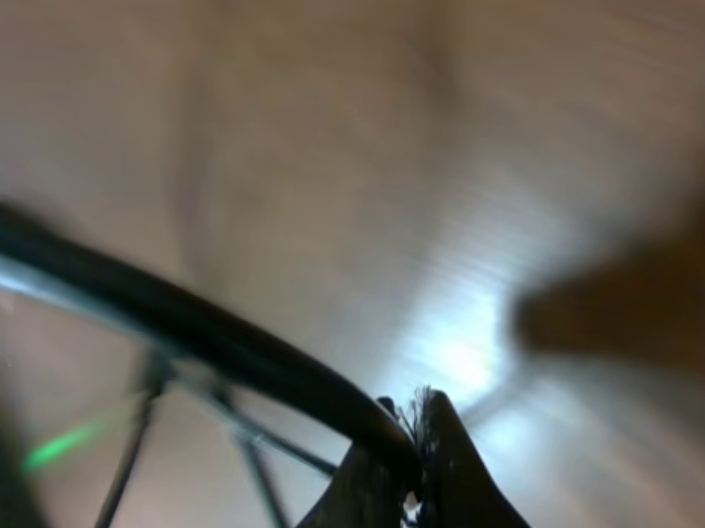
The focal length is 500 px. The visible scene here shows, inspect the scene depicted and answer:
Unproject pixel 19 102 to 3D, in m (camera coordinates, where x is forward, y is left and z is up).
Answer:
(0.243, 0.154, 0.075)

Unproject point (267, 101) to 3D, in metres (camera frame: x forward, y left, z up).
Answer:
(0.137, 0.023, 0.045)

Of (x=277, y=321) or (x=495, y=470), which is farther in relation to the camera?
(x=277, y=321)

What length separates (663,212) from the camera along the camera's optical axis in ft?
0.266

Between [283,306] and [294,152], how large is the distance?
0.155ft

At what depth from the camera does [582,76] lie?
0.085m

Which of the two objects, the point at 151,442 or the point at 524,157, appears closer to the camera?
the point at 524,157

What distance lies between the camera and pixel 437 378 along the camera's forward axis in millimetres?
122

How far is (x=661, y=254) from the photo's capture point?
83mm

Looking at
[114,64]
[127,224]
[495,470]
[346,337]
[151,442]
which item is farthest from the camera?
[151,442]

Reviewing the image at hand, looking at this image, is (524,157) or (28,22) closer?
(524,157)

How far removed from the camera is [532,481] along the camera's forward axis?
0.111 metres

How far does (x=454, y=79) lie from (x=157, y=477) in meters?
0.235

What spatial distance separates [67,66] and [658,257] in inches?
8.66

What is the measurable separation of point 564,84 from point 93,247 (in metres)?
0.210

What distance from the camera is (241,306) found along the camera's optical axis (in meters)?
0.168

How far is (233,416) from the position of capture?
18.9 centimetres

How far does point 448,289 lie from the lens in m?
0.114

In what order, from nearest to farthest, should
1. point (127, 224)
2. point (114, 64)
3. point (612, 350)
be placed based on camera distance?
1. point (612, 350)
2. point (114, 64)
3. point (127, 224)

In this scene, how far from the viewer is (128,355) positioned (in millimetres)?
234

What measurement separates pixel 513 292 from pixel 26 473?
17.25 inches

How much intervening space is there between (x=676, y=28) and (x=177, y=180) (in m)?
0.150

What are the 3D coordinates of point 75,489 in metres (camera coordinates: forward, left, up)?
(0.338, 0.179, -0.147)
